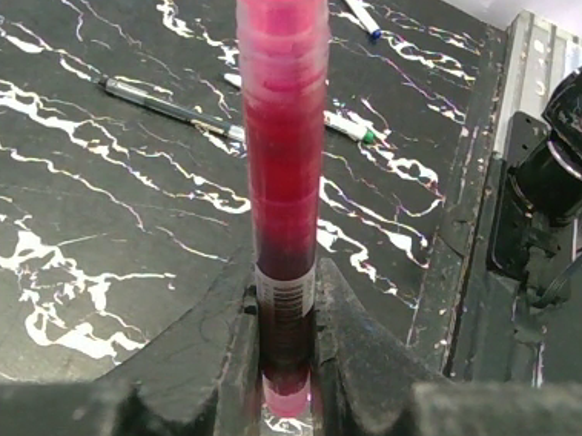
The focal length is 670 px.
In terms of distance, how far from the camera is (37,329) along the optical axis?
1.216 feet

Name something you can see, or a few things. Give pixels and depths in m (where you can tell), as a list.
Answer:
- dark pen (154, 102): 0.489 m
- green-ended pen (335, 126)

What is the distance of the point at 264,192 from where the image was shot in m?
0.091

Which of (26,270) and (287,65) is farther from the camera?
(26,270)

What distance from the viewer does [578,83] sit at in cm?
47.3

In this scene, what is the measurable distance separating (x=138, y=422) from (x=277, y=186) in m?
0.051

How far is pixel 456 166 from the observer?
568 mm

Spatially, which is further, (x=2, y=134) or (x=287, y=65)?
(x=2, y=134)

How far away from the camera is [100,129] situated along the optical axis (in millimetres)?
463

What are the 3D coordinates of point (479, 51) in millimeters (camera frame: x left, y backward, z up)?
(-198, -687, 175)

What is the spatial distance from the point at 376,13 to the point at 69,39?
31.1 centimetres

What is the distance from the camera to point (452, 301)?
0.482 m

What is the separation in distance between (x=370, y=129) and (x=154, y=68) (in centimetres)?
18.3

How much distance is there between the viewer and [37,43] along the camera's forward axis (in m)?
0.489

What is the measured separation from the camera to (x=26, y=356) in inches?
14.18

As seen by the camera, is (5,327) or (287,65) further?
(5,327)

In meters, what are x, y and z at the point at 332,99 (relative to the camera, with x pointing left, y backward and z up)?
(-0.036, -0.564, 0.102)

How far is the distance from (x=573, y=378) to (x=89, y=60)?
0.424 metres
